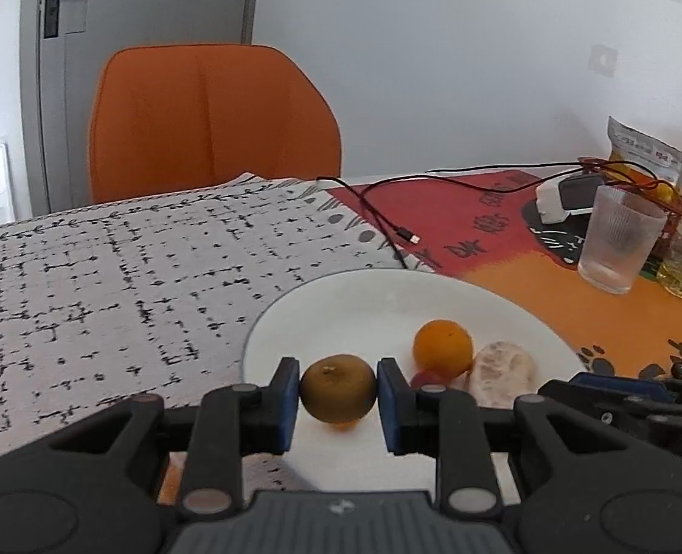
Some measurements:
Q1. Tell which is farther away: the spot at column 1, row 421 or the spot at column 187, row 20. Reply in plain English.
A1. In terms of distance to the camera, between the spot at column 1, row 421 and the spot at column 187, row 20 the larger belongs to the spot at column 187, row 20.

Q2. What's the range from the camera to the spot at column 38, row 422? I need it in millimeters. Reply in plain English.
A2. The spot at column 38, row 422 lies at roughly 205 millimetres from the camera.

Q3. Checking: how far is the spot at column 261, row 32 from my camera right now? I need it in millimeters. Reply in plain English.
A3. The camera is separated from the spot at column 261, row 32 by 1489 millimetres.

